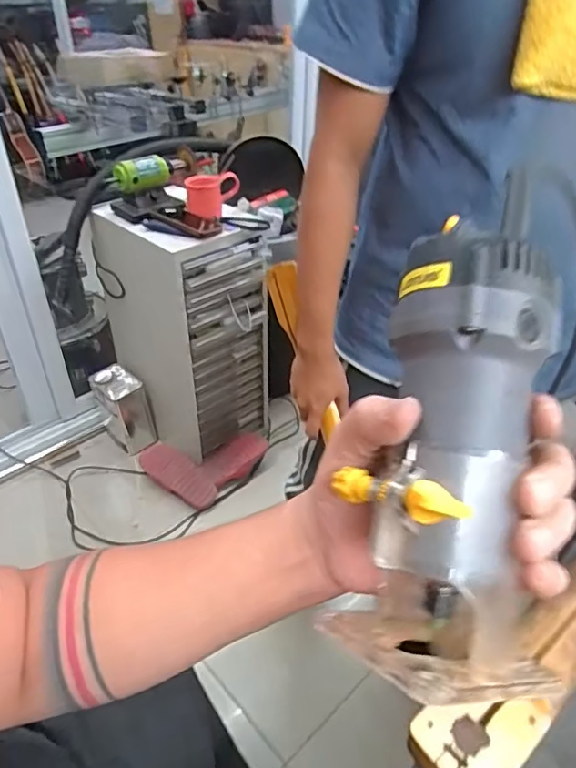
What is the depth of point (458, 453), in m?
0.215
